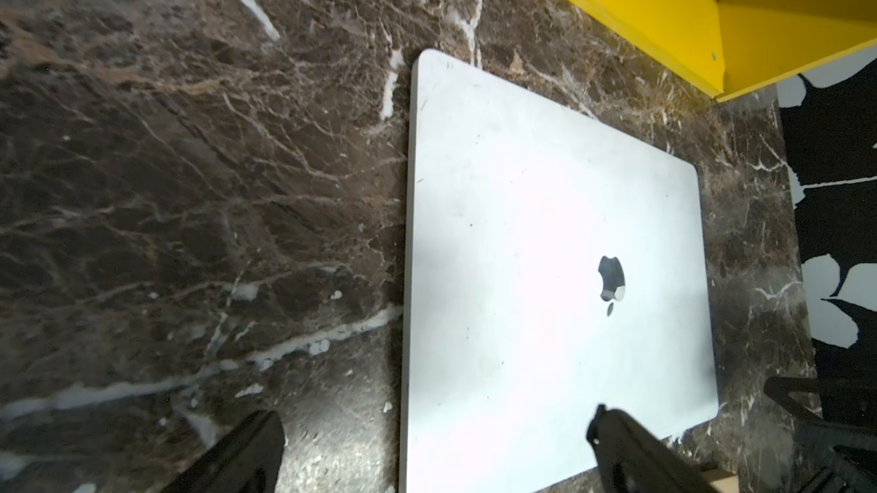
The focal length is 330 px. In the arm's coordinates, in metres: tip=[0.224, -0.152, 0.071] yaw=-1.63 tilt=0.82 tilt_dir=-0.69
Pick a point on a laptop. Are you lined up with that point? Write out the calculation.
Laptop: at (559, 313)
Going straight down, the gripper lands at: (366, 381)
Gap right in the picture ≈ 0.112 m
Gap up in the picture ≈ 0.024 m
Picture right, in the arm's axes = (cos(yaw), sin(yaw)) = (cos(-1.63), sin(-1.63)) = (-0.059, -0.998)
Picture up, in the arm's axes = (-sin(yaw), cos(yaw)) = (0.998, -0.059)
Move = gap right · picture right + gap up · picture up = 0.112 · (-0.059, -0.998) + 0.024 · (0.998, -0.059) = (0.017, -0.113) m
Target = tip + move = (0.224, -0.152) + (0.017, -0.113) = (0.241, -0.265) m
Distance to move = √(0.017² + (-0.113)²) = 0.114 m
Lined up (within 0.02 m)? 0.114 ≥ 0.02, so no
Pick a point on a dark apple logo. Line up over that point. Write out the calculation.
Dark apple logo: at (611, 269)
Going straight down, the gripper lands at: (366, 381)
Gap right in the picture ≈ 0.165 m
Gap up in the picture ≈ 0.051 m
Picture right, in the arm's axes = (cos(yaw), sin(yaw)) = (cos(-1.63), sin(-1.63)) = (-0.059, -0.998)
Picture up, in the arm's axes = (-sin(yaw), cos(yaw)) = (0.998, -0.059)
Move = gap right · picture right + gap up · picture up = 0.165 · (-0.059, -0.998) + 0.051 · (0.998, -0.059) = (0.041, -0.168) m
Target = tip + move = (0.224, -0.152) + (0.041, -0.168) = (0.265, -0.320) m
Distance to move = √(0.041² + (-0.168)²) = 0.173 m
Lined up to begin with (within 0.02 m)? 0.173 ≥ 0.02, so no
